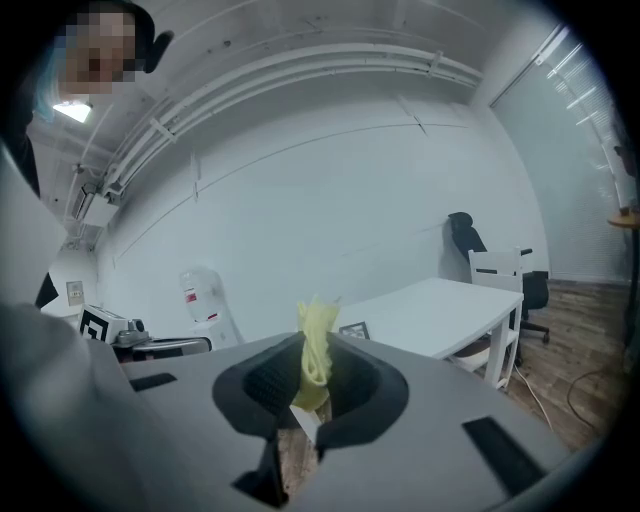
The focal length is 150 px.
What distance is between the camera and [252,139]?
125.4 cm

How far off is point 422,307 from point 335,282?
0.673 metres

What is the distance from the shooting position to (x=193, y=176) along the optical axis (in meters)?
1.293

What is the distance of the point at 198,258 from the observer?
127.0 cm

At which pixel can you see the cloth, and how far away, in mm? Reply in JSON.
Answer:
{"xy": [315, 345], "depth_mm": 95}

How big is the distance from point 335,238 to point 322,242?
0.343 feet

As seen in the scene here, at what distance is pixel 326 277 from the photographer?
114.6 cm

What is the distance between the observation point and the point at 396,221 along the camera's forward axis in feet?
3.632

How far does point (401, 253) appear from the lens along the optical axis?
43.19 inches

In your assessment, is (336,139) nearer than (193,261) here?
Yes

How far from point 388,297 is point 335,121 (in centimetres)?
162.3

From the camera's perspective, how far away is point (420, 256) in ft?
3.546

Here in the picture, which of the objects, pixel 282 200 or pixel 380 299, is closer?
pixel 380 299

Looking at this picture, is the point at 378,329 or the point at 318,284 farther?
the point at 318,284

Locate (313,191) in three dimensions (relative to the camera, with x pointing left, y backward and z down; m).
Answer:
(0.044, -1.177, -0.537)

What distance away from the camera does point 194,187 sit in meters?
1.280

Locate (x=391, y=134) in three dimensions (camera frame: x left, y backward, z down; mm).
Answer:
(-693, -1127, -1172)

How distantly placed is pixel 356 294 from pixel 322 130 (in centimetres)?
151.5
